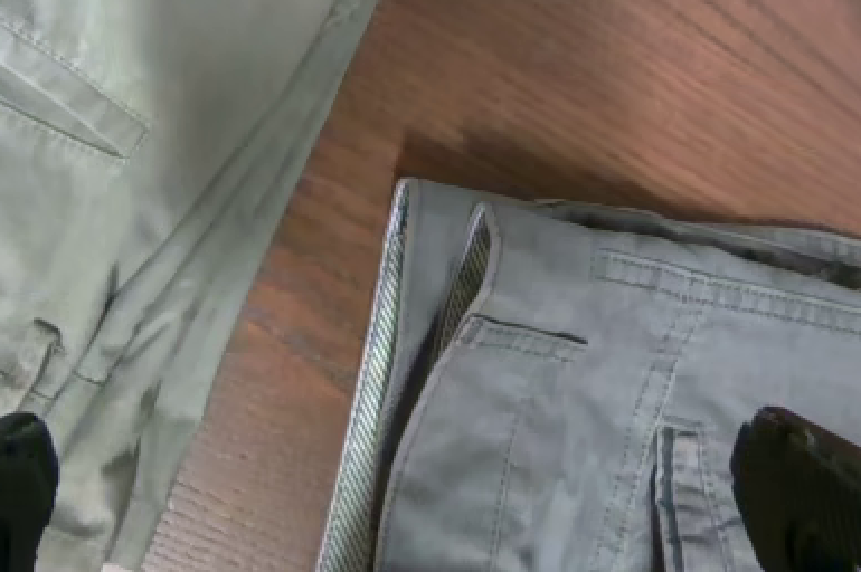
the grey cloth at x=593, y=334 left/right from fingers: Right 2.9 inches
the grey cloth at x=593, y=334 forward distance from tips along the gripper's axis: 5.8 inches
